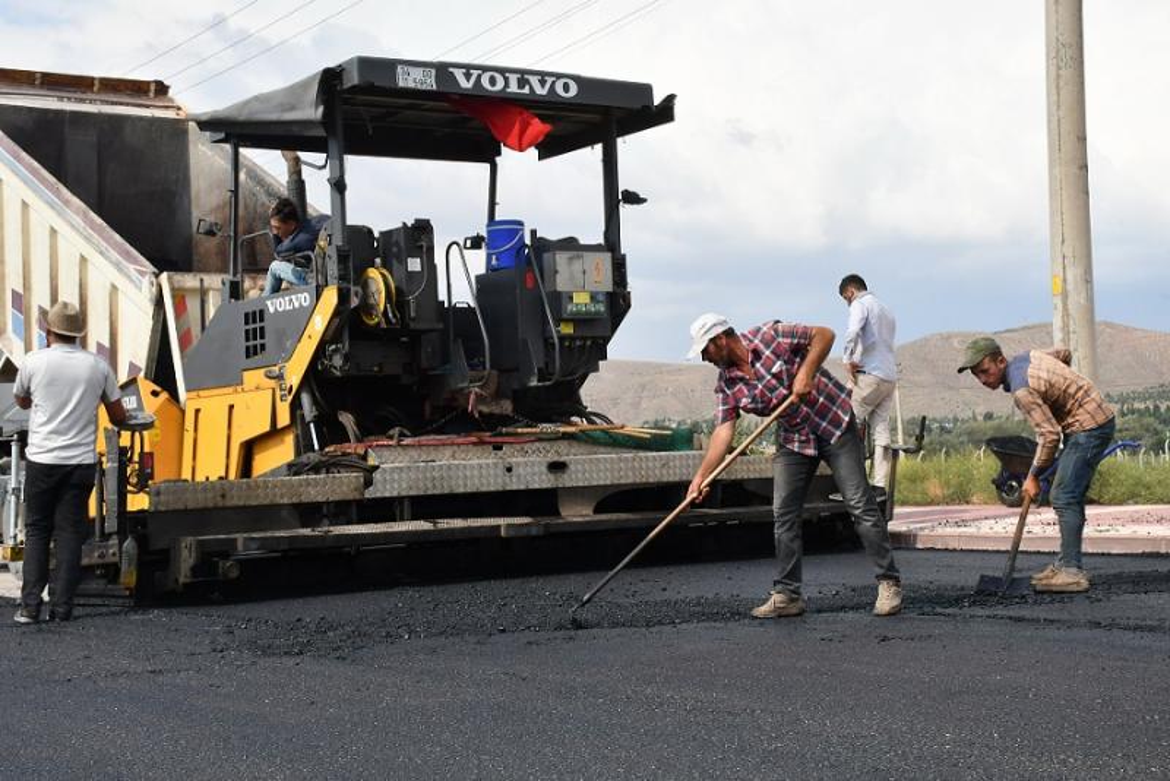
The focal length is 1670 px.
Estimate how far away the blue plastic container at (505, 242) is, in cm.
932.8
